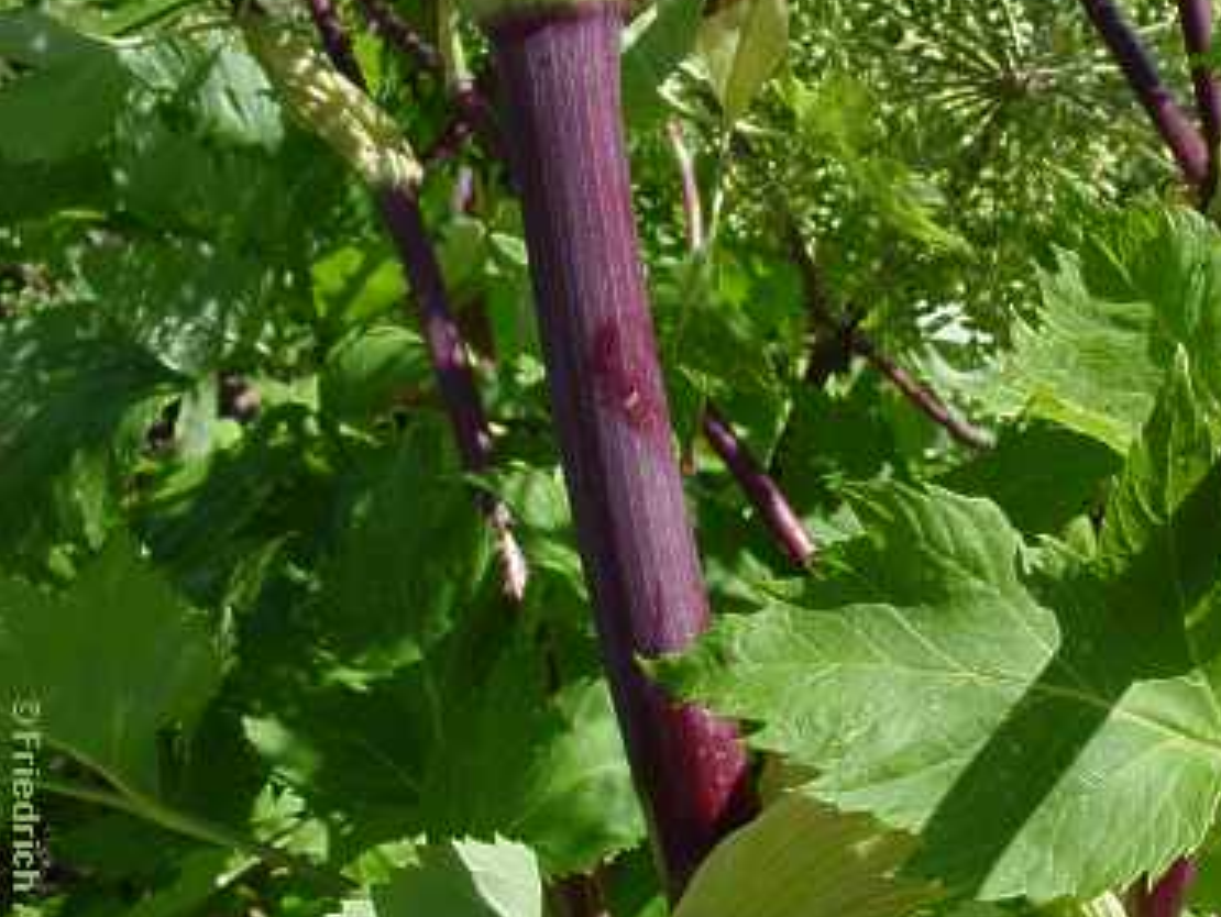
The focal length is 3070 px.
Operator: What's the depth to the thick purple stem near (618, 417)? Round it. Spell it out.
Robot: Sixty-six centimetres
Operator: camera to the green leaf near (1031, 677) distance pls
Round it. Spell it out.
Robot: Sixty centimetres
